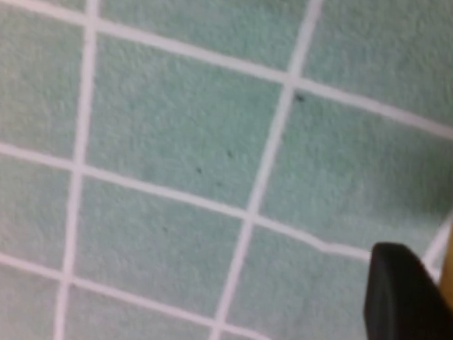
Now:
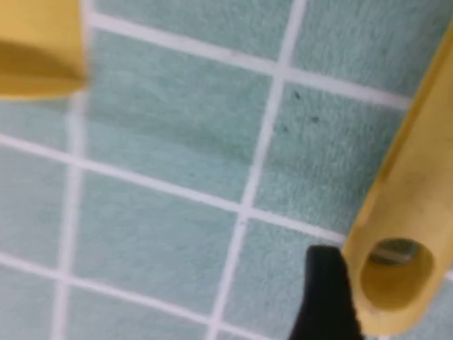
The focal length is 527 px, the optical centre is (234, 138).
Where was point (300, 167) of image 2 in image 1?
out of view
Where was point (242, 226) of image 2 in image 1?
[95, 45]
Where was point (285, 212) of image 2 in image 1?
[141, 25]
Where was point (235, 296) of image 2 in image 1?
[100, 133]
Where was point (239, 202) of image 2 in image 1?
[88, 13]
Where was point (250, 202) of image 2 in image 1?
[100, 12]
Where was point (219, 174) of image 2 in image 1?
out of view
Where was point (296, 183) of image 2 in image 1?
out of view
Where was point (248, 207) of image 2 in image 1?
[99, 20]
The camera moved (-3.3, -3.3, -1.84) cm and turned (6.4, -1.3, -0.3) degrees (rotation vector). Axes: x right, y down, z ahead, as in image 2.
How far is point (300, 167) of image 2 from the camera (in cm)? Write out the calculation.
In image 1: out of view, so can't triangulate
Depth by eye ≈ 13.9 cm
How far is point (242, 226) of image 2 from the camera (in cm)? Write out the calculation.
In image 1: (95, 45)
Lens distortion: small
Without the rotation = (95, 45) rotated by (-6.4, 1.3, 0.3) degrees = (110, 104)
Shift in x = 110 - 242 = -132 px
Pixels from centre = 110 - 234 = -124 px
Depth = (focal length × move right - pixels from centre × move ahead) / shift = (527 × (-3.3) - (-124) × (-1.84)) / (-132) = (-1739.1 - 228.16) / (-132) = -1967.26 / (-132) = 14.9 cm
